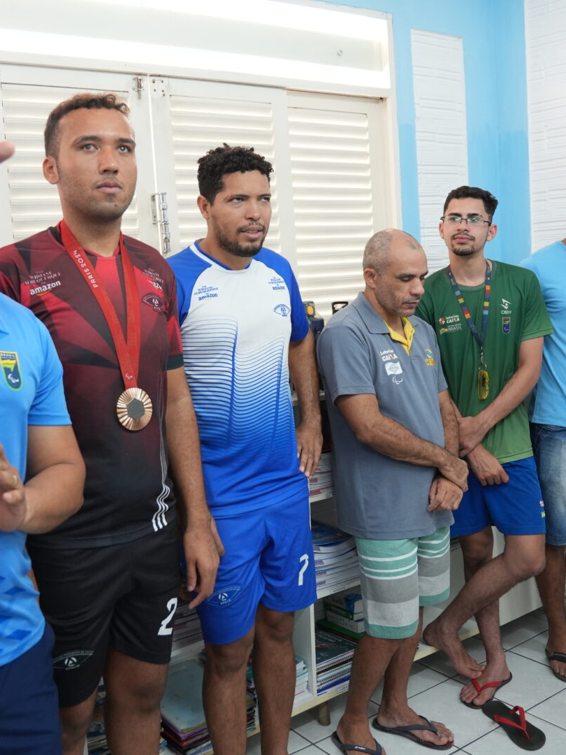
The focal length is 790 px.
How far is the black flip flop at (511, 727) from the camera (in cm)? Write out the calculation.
Endpoints: (490, 699), (540, 748)
Real size ≈ 22.0 cm
Size in the image = √((540 - 490)² + (748 - 699)²) = 70 px
Distance = focal length × real size / size in the image = 790 × 22.0 / 70 = 248.3 cm
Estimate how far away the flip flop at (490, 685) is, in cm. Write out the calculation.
Endpoints: (462, 703), (511, 673)
Real size ≈ 19.6 cm
Size in the image = √((511 - 462)² + (703 - 673)²) = 57 px
Distance = focal length × real size / size in the image = 790 × 19.6 / 57 = 271.6 cm
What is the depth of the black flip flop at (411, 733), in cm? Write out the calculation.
Endpoints: (374, 717), (452, 745)
Real size ≈ 26.2 cm
Size in the image = √((452 - 374)² + (745 - 717)²) = 83 px
Distance = focal length × real size / size in the image = 790 × 26.2 / 83 = 249.4 cm
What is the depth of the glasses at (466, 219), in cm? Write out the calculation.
Endpoints: (440, 219), (490, 221)
Real size ≈ 16.6 cm
Size in the image = √((490 - 440)² + (221 - 219)²) = 50 px
Distance = focal length × real size / size in the image = 790 × 16.6 / 50 = 262.3 cm
